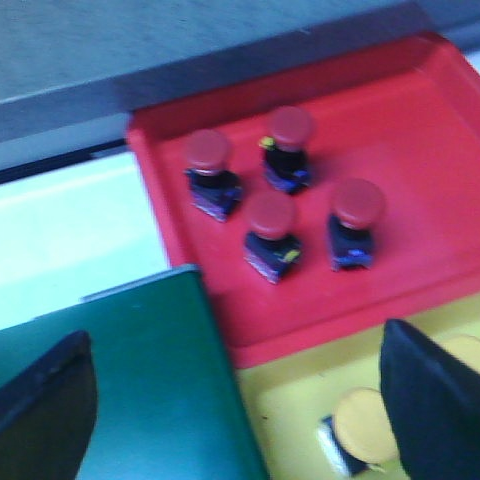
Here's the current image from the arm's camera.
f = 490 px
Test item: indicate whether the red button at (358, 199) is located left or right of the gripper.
right

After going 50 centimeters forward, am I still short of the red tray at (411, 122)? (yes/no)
no

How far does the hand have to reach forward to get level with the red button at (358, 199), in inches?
8.9 inches

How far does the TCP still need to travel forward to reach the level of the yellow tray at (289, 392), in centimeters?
19.0 centimeters

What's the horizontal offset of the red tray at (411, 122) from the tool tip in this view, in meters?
right by 0.165 meters

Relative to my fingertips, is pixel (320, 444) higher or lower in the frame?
lower

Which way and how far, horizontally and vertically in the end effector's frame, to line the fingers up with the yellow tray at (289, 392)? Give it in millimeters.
right by 36 millimeters, down by 161 millimeters

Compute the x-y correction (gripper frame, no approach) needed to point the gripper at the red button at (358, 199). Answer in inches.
right by 3.2 inches, down by 1.1 inches

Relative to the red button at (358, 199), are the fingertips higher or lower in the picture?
lower

